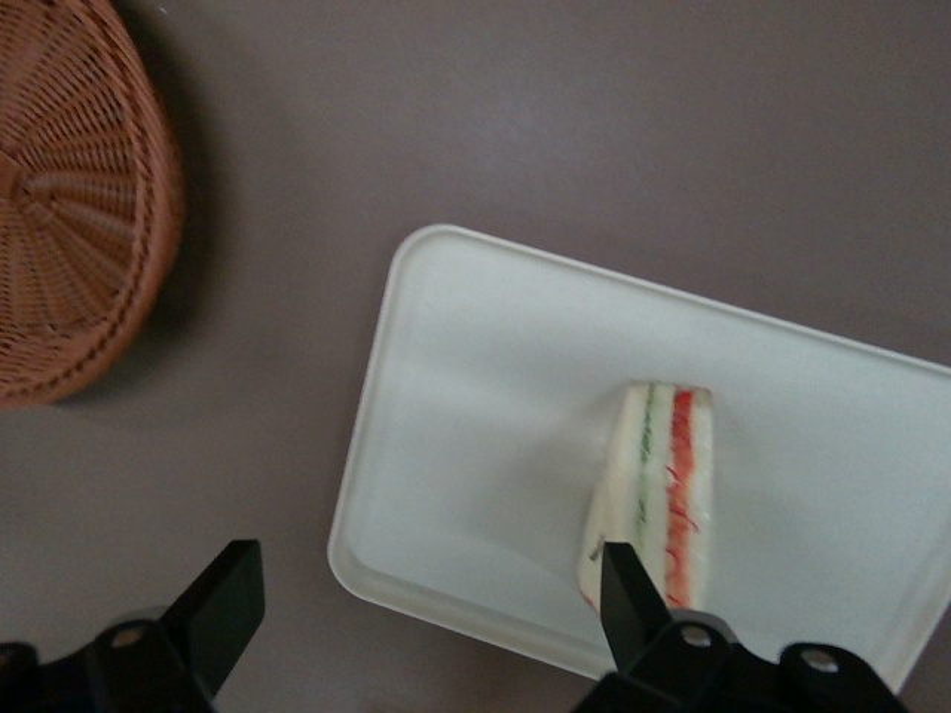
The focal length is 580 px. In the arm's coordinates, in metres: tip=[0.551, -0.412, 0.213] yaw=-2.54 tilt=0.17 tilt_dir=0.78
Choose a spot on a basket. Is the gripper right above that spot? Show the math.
Basket: at (73, 208)
Where the gripper would land: (512, 384)
Gap right in the image ≈ -0.284 m
Gap up in the image ≈ 0.113 m
Image right, in the arm's axes = (cos(yaw), sin(yaw)) = (cos(-2.54), sin(-2.54)) = (-0.824, -0.566)
Image up, in the arm's axes = (-sin(yaw), cos(yaw)) = (0.566, -0.824)
Move = gap right × image right + gap up × image up = -0.284 × (-0.824, -0.566) + 0.113 × (0.566, -0.824) = (0.298, 0.068) m
New position = tip + move = (0.551, -0.412) + (0.298, 0.068) = (0.849, -0.344) m
Distance to move = √(0.298² + 0.068²) = 0.306 m
Lined up (within 0.02 m)? 0.306 ≥ 0.02, so no
